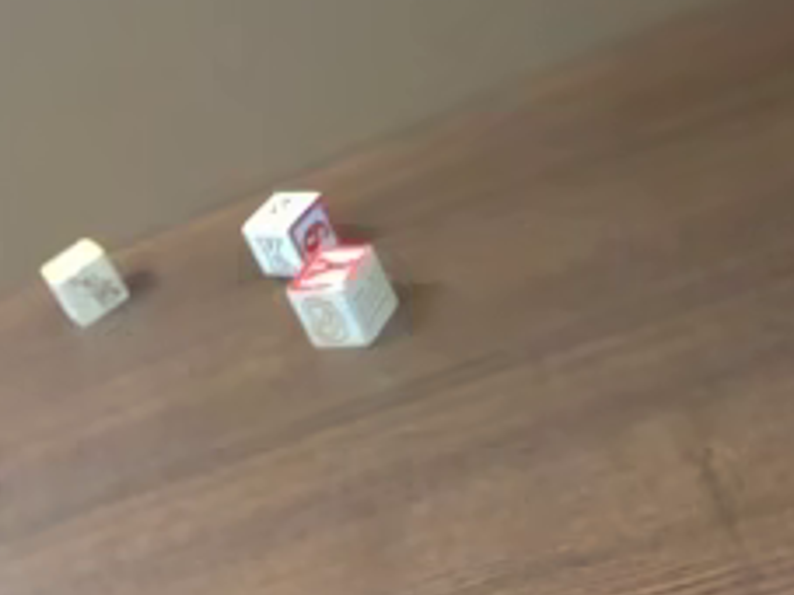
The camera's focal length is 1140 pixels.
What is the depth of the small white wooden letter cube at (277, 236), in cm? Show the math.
Actual size ≈ 3.9 cm
Opposite edges: (251, 250), (326, 212)
Size in the image = sqrt((326 - 251)^2 + (250 - 212)^2) = 84 px
Depth = focal length * actual size / size in the image = 1140 * 3.9 / 84 = 52.9 cm
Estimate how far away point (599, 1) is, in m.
0.607
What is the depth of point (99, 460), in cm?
47.7
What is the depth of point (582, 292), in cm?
43.2
